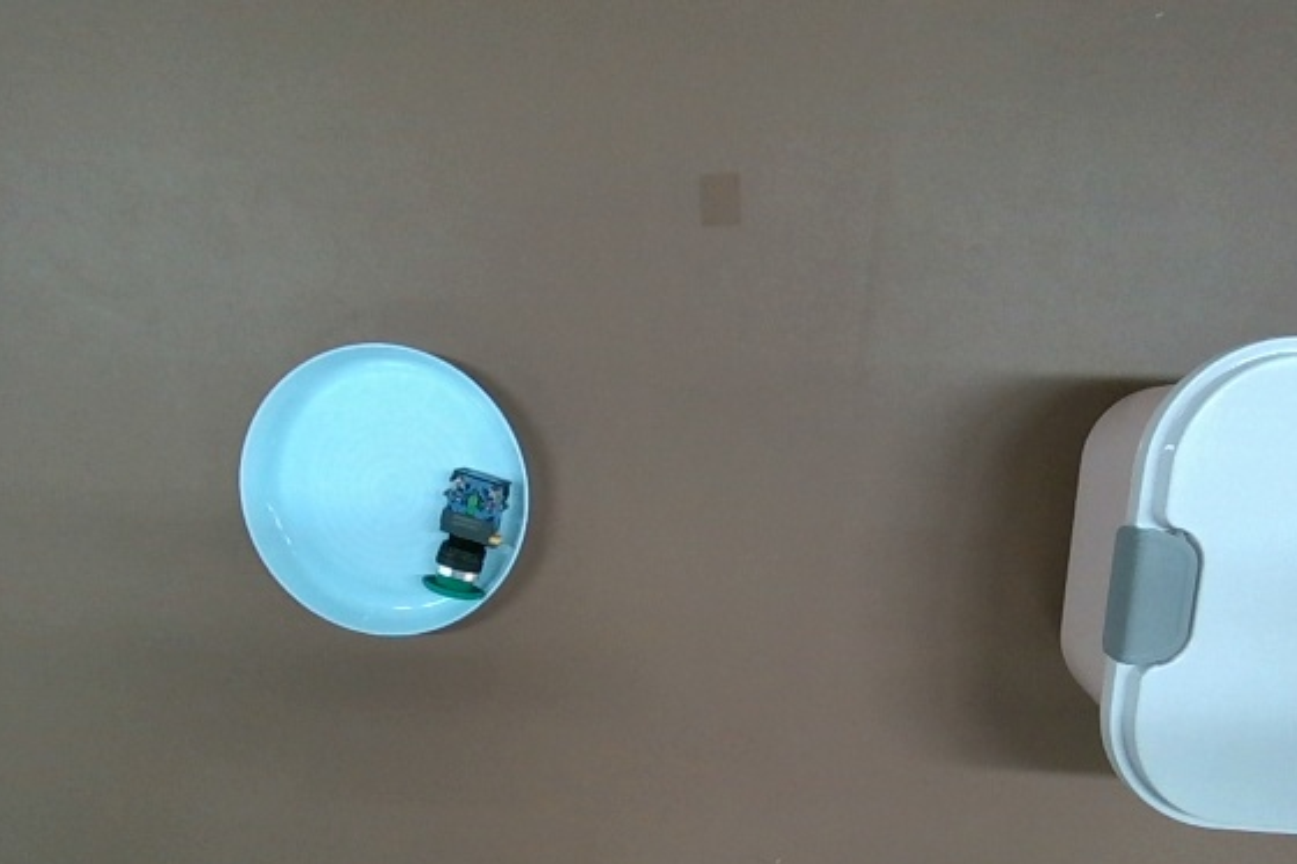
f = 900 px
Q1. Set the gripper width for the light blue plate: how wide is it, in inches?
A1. 7.2

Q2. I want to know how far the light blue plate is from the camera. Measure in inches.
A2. 22.6

